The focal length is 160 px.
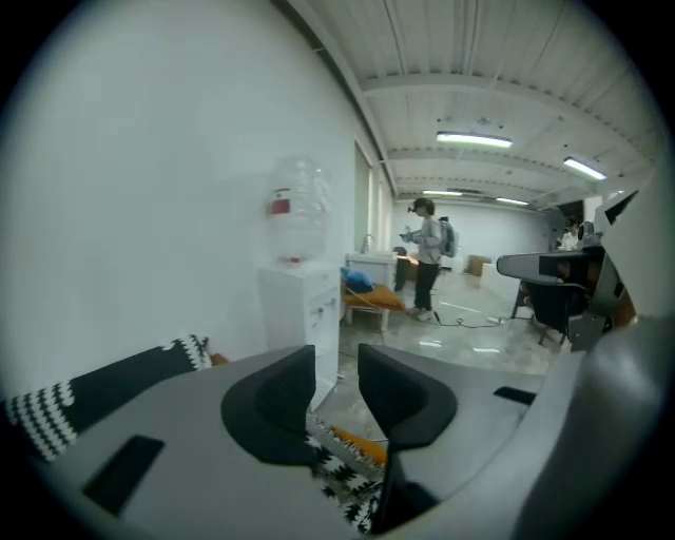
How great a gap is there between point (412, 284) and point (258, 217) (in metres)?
3.922

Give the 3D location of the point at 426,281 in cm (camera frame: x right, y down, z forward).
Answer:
(119.4, 19.1, 192.3)

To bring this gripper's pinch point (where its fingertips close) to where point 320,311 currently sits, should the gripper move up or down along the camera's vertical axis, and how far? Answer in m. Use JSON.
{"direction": "down", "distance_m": 0.159}

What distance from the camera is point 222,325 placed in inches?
22.73

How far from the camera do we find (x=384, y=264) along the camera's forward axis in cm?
164.5

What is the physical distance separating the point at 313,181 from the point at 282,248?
33.7 centimetres

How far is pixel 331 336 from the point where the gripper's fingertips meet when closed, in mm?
842

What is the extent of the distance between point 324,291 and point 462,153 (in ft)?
13.477

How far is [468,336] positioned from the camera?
1.473m

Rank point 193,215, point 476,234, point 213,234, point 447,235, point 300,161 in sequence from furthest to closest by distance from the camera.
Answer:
point 476,234
point 447,235
point 300,161
point 213,234
point 193,215

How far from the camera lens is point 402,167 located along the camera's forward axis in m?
3.855

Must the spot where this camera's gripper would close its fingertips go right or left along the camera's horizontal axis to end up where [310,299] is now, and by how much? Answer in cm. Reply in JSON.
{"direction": "left", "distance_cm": 11.2}

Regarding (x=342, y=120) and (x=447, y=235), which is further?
(x=447, y=235)

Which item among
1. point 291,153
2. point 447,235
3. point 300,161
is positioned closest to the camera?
point 300,161

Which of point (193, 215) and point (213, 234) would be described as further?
point (213, 234)

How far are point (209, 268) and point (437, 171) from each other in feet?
17.727

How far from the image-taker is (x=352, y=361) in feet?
4.194

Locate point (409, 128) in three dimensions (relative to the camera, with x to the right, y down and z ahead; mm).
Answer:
(1322, -2460, 2159)

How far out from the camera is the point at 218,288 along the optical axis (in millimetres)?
566

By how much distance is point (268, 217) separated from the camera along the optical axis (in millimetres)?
714

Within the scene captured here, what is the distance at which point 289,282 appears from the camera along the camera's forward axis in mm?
641

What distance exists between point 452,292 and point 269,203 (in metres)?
3.905

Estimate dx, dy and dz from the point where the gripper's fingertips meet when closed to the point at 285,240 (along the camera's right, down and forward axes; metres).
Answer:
(-0.229, -0.166, 0.576)

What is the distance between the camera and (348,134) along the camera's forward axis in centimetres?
158.5

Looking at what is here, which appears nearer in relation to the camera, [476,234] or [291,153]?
[291,153]

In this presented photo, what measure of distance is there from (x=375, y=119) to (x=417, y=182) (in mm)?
3182

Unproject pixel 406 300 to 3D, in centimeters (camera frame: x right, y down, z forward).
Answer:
(129.7, 61.2, 273.8)
